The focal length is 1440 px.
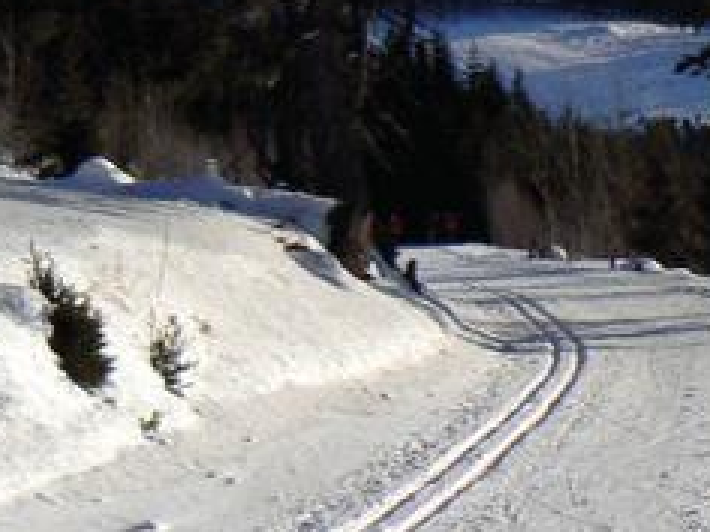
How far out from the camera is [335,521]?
23.7ft

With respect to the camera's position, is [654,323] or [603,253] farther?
[603,253]

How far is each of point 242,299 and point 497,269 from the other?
1518 cm

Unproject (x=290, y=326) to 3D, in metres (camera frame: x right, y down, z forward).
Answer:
(-0.52, 0.49, 12.02)

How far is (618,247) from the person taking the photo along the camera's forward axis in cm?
3731

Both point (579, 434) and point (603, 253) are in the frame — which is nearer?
point (579, 434)

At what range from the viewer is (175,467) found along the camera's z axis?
8586mm

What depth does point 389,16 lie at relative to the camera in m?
16.2

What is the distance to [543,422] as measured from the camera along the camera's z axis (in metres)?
9.89

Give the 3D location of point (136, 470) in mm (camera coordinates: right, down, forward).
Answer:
(-1217, 1155, 8422)

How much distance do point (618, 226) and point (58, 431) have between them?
32946 millimetres

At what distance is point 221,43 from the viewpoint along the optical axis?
54.7ft

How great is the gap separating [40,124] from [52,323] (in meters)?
19.1

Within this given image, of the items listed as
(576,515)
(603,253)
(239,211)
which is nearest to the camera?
(576,515)

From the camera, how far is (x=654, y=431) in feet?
31.0

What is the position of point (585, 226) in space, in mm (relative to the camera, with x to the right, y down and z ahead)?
(6182, -1046, 38356)

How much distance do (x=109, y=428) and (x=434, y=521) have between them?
251 centimetres

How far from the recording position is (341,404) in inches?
428

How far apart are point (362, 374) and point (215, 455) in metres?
3.18

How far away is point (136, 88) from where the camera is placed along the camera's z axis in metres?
37.8

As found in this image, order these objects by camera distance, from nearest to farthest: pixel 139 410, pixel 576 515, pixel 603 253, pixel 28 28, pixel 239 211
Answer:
pixel 576 515 → pixel 139 410 → pixel 239 211 → pixel 28 28 → pixel 603 253

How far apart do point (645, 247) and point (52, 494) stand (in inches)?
1539

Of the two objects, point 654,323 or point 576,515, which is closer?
point 576,515
